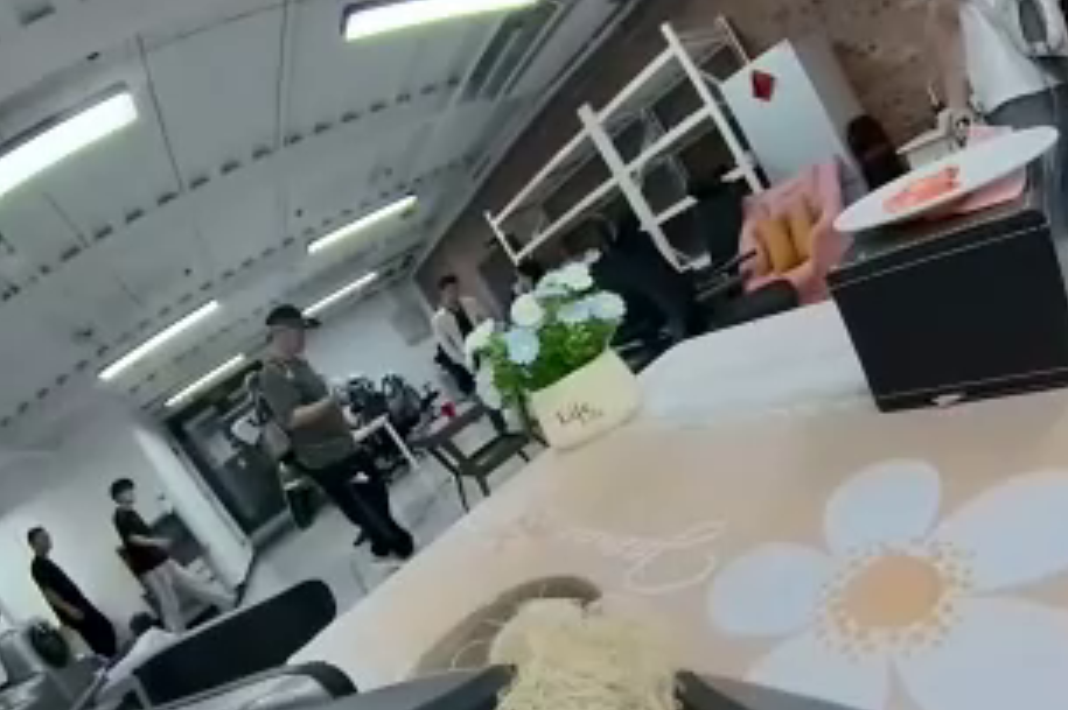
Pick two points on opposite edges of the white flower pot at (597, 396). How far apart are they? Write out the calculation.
Actual size ~ 11.9 cm
Edge pixels: (540, 430), (632, 377)
Size in pixels = sqrt((632 - 540)**2 + (430 - 377)**2) = 106 px
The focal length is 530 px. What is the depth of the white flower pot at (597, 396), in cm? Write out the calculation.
Distance from the camera = focal length * actual size / size in pixels = 530 * 11.9 / 106 = 59.5 cm
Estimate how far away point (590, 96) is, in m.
3.878
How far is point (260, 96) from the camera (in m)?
2.433
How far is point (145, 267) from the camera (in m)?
3.218
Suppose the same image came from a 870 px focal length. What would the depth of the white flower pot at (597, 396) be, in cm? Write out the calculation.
Distance from the camera = focal length * actual size / size in pixels = 870 * 11.9 / 106 = 97.7 cm
